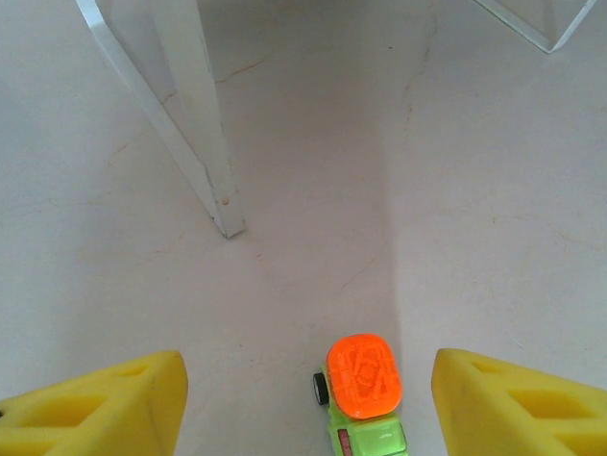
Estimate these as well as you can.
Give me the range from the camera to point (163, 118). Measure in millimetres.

About 234 millimetres from the camera.

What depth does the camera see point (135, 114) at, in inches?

Depth: 9.3 inches.

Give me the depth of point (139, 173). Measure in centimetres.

The camera is 21.5 centimetres from point (139, 173).

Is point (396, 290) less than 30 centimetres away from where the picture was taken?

yes

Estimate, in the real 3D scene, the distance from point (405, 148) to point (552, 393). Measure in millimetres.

I get 184 millimetres.

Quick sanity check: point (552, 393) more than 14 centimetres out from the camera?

no

